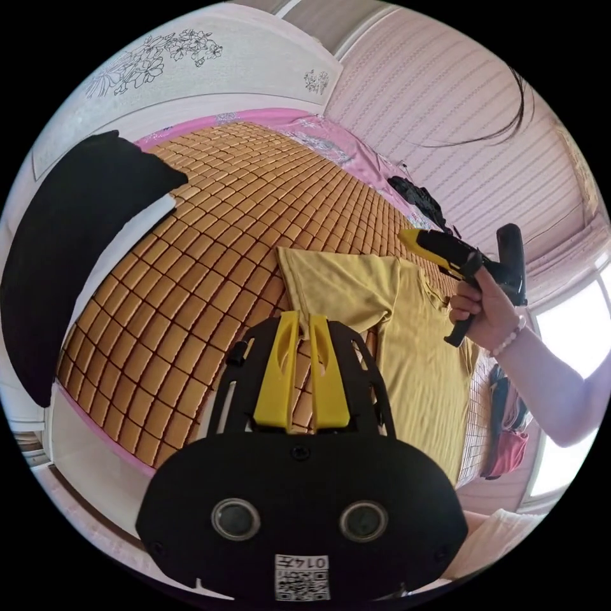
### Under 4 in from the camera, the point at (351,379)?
yes

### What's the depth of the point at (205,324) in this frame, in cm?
Close to 18.9 cm.

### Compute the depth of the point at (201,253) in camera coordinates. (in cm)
It's roughly 21.4 cm from the lens.

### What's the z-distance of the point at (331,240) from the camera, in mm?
334 mm from the camera.

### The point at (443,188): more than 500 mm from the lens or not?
yes

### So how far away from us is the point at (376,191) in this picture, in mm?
The point at (376,191) sits about 580 mm away.

